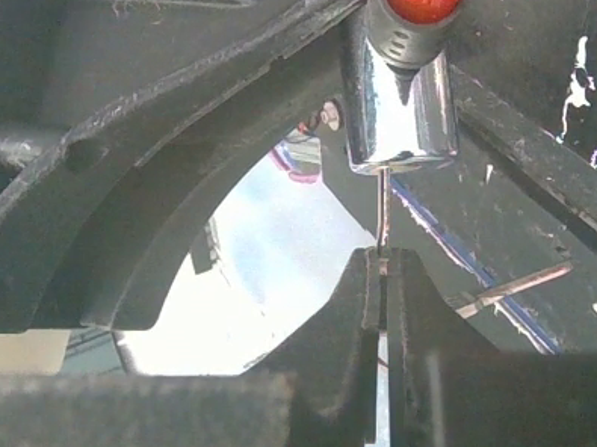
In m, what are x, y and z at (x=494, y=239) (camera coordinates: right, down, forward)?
(0.094, 0.008, 0.305)

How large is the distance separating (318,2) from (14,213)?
0.233 feet

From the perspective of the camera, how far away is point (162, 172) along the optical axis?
170 millimetres

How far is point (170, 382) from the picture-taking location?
0.117 ft

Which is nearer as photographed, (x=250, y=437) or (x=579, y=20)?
(x=250, y=437)

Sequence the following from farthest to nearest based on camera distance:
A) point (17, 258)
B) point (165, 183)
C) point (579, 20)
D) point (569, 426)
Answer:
1. point (579, 20)
2. point (165, 183)
3. point (17, 258)
4. point (569, 426)

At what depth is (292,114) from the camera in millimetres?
164

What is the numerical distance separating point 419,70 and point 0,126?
8.4 cm

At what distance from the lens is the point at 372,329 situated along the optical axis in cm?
9.5

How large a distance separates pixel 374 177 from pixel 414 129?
0.272m

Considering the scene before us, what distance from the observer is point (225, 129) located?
166 mm

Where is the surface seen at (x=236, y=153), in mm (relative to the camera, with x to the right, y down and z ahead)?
(-15, -18, 169)

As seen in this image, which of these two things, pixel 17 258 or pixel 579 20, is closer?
pixel 17 258

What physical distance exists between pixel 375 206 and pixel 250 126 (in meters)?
0.257

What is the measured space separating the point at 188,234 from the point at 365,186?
0.809 ft

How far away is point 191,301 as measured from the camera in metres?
1.218

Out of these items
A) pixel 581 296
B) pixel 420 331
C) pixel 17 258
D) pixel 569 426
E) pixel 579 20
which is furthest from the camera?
pixel 581 296

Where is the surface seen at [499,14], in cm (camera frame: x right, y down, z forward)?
(7.8, -8.1, 24.1)

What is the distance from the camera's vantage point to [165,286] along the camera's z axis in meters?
0.188

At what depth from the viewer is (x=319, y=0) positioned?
0.130 meters

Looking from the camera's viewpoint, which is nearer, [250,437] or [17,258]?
[250,437]

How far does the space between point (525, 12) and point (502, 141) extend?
7.9cm

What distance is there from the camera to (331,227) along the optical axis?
1.659 feet
